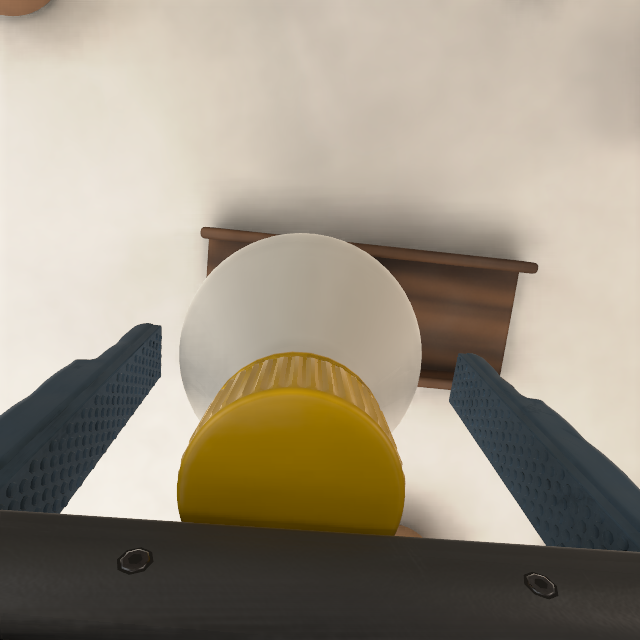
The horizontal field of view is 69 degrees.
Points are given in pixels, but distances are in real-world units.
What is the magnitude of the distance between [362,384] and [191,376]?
0.068 meters

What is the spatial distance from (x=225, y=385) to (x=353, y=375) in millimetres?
26

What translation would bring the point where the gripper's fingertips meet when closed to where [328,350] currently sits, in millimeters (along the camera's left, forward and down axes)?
(-6, -96, -12)

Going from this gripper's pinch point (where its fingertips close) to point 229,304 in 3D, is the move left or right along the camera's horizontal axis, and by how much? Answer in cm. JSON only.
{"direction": "left", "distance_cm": 2.2}

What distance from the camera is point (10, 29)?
0.332m

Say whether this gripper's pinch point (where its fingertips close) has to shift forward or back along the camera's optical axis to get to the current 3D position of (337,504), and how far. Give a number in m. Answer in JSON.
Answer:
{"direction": "back", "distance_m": 0.130}

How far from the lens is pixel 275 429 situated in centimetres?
7.4

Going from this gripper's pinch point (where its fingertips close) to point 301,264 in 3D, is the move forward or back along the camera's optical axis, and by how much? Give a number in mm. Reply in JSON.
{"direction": "back", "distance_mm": 68}

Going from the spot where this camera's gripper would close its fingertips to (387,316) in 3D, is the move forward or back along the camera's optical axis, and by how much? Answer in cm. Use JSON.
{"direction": "back", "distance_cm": 6.8}

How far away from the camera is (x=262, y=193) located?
1.167ft

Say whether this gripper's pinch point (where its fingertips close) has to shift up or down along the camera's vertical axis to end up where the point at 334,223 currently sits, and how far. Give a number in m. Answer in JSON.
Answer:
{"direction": "up", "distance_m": 0.094}

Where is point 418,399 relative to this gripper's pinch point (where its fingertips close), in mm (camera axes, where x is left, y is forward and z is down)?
(-86, 181, 46)

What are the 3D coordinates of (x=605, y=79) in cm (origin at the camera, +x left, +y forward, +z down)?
(-21.0, 34.6, -17.7)

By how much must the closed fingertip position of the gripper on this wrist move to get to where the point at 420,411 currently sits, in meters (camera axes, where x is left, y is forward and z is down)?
(-0.088, 0.183, 0.057)

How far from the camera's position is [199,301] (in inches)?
5.89

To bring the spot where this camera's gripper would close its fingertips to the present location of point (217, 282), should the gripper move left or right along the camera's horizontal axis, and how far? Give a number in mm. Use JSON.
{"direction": "left", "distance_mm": 28}

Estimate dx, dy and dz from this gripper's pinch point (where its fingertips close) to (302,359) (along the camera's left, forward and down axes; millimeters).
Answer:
(-1, -116, -12)

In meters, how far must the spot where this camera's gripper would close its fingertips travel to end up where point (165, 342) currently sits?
0.206

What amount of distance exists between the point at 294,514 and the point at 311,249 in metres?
0.088

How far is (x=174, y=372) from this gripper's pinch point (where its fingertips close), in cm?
20.8
